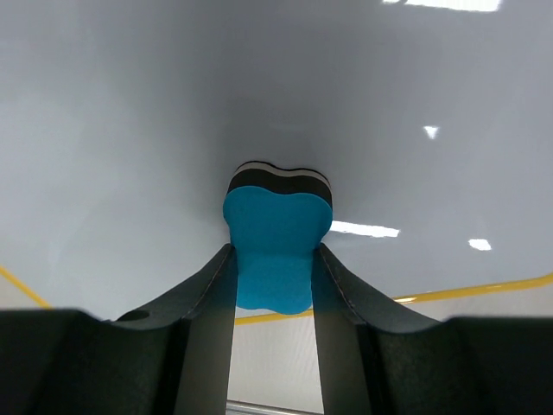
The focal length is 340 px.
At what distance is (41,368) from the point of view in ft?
0.101

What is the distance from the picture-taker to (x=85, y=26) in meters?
0.113

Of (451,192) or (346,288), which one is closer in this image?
(346,288)

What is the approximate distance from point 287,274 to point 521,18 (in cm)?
12.0

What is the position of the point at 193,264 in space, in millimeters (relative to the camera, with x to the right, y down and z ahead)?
(-45, 29, 183)

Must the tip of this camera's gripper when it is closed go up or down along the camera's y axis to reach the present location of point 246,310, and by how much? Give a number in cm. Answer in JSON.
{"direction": "down", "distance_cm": 4.1}

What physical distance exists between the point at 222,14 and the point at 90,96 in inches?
2.42

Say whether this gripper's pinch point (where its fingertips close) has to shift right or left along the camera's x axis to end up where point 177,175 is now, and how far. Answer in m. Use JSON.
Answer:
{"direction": "left", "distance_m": 0.042}

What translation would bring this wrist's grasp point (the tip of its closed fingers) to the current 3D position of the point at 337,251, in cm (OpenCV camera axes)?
(3.1, 0.1, 1.5)

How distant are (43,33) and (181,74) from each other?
0.160 ft

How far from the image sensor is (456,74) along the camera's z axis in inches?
4.29

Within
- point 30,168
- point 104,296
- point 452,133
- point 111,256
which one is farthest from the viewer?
point 104,296

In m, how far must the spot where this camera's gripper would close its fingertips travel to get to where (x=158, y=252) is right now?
0.069

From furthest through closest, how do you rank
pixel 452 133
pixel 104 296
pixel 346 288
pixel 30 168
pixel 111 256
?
pixel 104 296 > pixel 111 256 > pixel 30 168 > pixel 452 133 > pixel 346 288

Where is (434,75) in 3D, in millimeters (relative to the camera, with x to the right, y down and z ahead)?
(52, -45, 110)

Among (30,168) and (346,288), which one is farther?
(30,168)

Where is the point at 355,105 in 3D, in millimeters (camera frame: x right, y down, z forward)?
(28, -38, 119)

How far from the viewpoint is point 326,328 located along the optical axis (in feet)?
0.327

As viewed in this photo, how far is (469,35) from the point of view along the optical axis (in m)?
0.102

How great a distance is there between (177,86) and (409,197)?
101 mm

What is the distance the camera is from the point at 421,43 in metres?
0.105

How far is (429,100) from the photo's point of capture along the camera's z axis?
0.115 m

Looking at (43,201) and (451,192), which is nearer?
(451,192)

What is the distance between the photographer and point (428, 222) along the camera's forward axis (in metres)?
0.147

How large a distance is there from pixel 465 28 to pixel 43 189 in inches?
7.31

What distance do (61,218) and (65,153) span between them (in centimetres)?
4.3

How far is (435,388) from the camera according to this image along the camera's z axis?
1.54 inches
